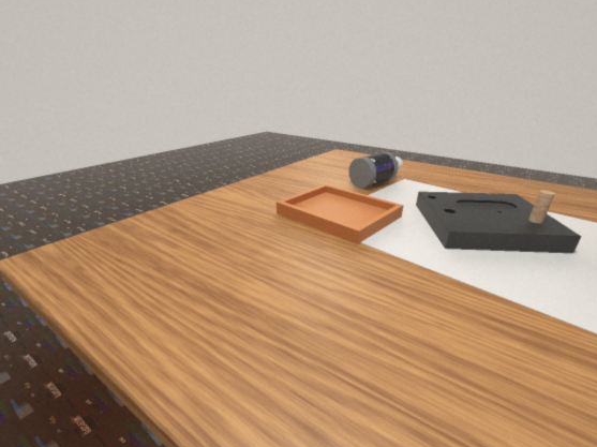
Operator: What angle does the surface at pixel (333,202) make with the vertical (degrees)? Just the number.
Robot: 90
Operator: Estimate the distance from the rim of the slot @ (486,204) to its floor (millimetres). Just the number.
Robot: 4
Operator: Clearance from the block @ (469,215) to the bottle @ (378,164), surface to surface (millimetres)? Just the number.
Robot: 102
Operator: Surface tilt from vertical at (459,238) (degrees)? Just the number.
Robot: 0
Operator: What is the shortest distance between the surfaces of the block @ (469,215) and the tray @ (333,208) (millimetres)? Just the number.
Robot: 37
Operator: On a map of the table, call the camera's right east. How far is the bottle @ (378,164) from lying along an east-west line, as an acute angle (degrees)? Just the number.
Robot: 39
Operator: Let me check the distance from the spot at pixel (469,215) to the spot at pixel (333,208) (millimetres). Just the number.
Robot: 211
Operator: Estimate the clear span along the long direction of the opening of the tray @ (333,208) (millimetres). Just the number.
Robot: 149
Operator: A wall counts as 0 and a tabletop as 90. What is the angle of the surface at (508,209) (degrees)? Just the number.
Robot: 85
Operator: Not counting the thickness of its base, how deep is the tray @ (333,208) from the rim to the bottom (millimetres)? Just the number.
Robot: 13
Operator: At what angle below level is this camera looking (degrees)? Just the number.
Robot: 24
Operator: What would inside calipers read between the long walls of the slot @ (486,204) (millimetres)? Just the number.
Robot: 37
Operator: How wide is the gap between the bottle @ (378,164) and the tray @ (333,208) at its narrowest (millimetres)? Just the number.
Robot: 75
